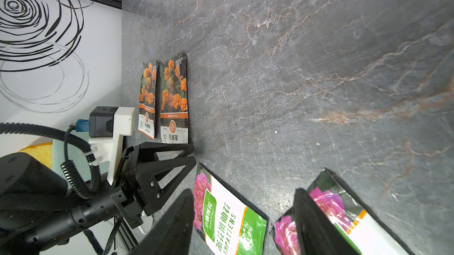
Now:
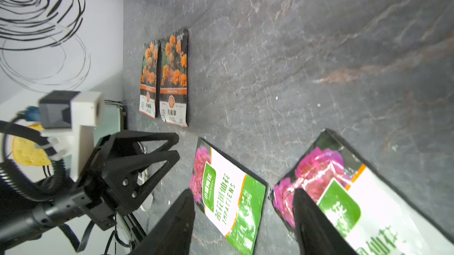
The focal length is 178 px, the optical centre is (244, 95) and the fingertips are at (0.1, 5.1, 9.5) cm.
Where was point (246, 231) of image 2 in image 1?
out of view
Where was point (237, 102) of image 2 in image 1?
[236, 131]
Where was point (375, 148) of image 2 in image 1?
[375, 193]
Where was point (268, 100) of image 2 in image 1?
[267, 133]
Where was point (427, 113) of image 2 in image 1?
[425, 164]
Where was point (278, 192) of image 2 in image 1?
[279, 229]
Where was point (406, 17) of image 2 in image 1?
[401, 66]
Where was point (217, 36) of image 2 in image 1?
[216, 64]
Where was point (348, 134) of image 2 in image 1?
[347, 176]
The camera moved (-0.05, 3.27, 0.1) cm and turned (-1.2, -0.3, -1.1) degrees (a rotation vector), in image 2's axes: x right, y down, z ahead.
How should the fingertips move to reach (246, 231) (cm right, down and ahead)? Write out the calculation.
In image 1: out of view, so can't triangulate
Estimated depth ≈ 22.9 cm
Right of the camera ≈ 0.3 cm
Down from the camera ≈ 16.3 cm
From the fingertips = (right, down, depth) − fingertips = (0.3, 16.3, 22.9) − (0.1, 5.1, 9.5) = (0.2, 11.2, 13.4) cm
Is that point where the fingertips would close? no
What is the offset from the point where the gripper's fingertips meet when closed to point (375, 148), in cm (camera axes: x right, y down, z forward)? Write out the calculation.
In image 1: (375, 193)
Lens distortion: small
Without the rotation = (375, 193) rotated by (1.2, 0.3, 1.1) degrees = (373, 191)
Shift in y = 191 − 148 = 43 px
Pixels from centre = 191 − 95 = 96 px
Depth = (focal length × move down − pixels from centre × move ahead) ÷ shift = (178 × 3.27 − 96 × 0.1) ÷ 43 = (582.06 − 9.6) ÷ 43 = 572.46 ÷ 43 = 13.3 cm
Right of the camera ≈ 9.8 cm
Down from the camera ≈ 3.7 cm
From the fingertips = (right, down, depth) − fingertips = (9.8, 3.7, 13.3) − (0.1, 5.1, 9.5) = (9.7, -1.4, 3.8) cm
Is that point where the fingertips would close? no
